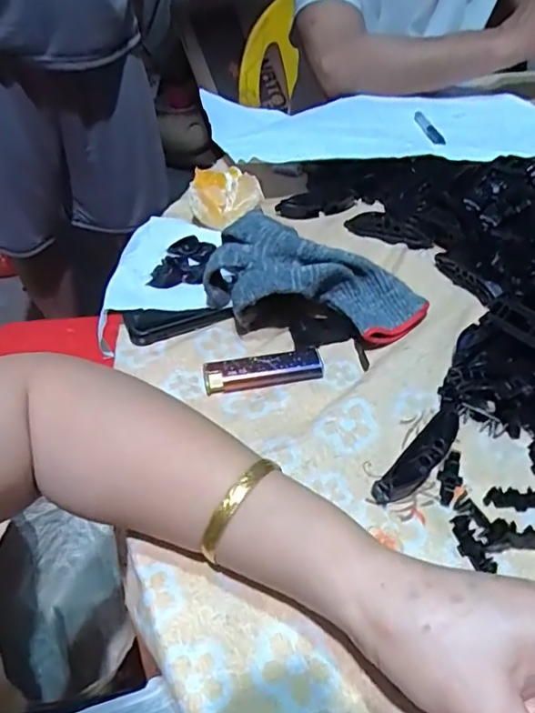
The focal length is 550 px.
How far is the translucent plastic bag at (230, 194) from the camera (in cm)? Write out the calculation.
Edges: (188, 198), (264, 198)
True span ≈ 6.9 cm
Apparent span = 264 - 188 = 76 px
Depth = focal length * true span / apparent span = 550 * 6.9 / 76 = 49.9 cm
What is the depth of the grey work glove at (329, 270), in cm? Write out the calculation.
Edges: (222, 231), (420, 322)
True span ≈ 16.0 cm
Apparent span = sqrt((420 - 222)^2 + (322 - 231)^2) = 218 px
Depth = focal length * true span / apparent span = 550 * 16.0 / 218 = 40.4 cm
